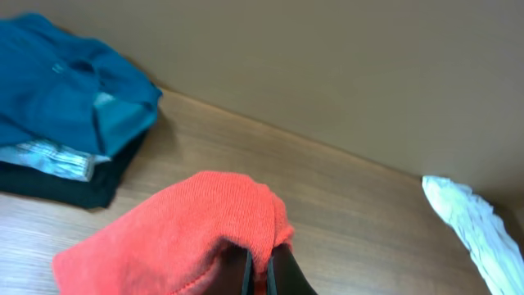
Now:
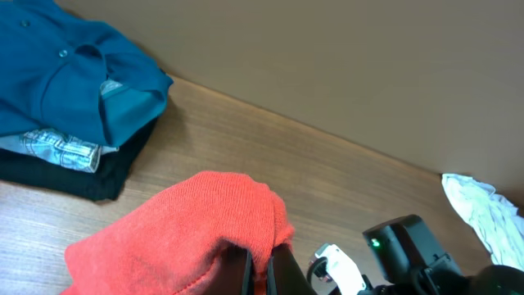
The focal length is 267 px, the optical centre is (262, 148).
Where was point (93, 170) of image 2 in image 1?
[86, 178]
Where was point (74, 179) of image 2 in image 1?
[67, 187]
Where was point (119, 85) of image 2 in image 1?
[111, 97]
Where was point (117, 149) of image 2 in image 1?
[109, 158]
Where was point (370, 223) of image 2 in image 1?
[354, 225]
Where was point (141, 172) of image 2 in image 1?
[132, 180]
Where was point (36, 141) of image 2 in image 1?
[29, 151]
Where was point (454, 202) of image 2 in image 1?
[434, 204]
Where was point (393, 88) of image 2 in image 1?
[370, 96]
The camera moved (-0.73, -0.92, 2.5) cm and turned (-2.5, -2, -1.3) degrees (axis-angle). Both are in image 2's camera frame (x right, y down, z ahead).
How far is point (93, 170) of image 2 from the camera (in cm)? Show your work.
Match in image 1: (86, 178)
Lens distortion: small
With the camera's turn undone = (86, 178) rotated by (2.5, 2, 1.3) degrees = (99, 162)
Shift in y = 162 − 170 = -8 px, too small to triangulate
Estimated depth ≈ 37.6 cm
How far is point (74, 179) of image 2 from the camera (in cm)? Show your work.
Match in image 1: (67, 187)
Lens distortion: small
With the camera's turn undone = (67, 187) rotated by (2.5, 2, 1.3) degrees = (81, 170)
Shift in y = 170 − 179 = -9 px, too small to triangulate
Estimated depth ≈ 37.6 cm
